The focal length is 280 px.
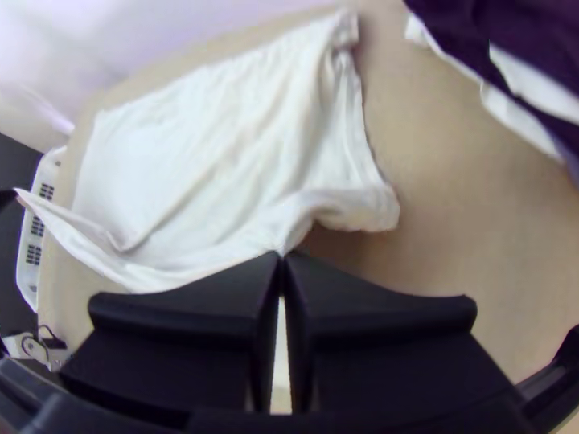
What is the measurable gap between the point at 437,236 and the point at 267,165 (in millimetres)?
183

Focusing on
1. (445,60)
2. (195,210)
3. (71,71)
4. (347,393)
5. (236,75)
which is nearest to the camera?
(347,393)

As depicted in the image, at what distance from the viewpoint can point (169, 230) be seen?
0.328 m

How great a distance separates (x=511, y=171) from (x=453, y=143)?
6.3 centimetres

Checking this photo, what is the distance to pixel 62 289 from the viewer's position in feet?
1.489

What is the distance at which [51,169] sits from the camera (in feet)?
2.715

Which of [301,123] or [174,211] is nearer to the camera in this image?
[301,123]

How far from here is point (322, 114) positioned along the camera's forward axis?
27.2 cm

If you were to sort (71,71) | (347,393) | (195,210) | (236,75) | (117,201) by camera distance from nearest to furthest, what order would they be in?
(347,393), (195,210), (236,75), (117,201), (71,71)

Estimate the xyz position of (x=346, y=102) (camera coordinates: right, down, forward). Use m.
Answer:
(0.060, -0.119, 0.268)

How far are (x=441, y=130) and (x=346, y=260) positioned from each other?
0.486 ft

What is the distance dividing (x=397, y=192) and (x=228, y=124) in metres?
0.221

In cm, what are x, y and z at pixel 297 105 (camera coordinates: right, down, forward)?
(0.9, -11.8, 27.8)

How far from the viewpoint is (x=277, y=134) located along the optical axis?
29.0 cm

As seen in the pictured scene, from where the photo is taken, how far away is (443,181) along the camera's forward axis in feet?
0.694

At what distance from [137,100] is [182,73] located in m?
0.132

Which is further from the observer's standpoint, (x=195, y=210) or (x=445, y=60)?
(x=195, y=210)

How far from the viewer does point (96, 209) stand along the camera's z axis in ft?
1.418

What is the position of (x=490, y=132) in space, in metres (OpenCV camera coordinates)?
(0.188, -0.072, 0.198)

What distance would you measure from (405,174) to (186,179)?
260 mm

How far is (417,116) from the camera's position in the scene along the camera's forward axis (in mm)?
232

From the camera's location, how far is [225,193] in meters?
0.302

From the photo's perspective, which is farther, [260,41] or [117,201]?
[117,201]
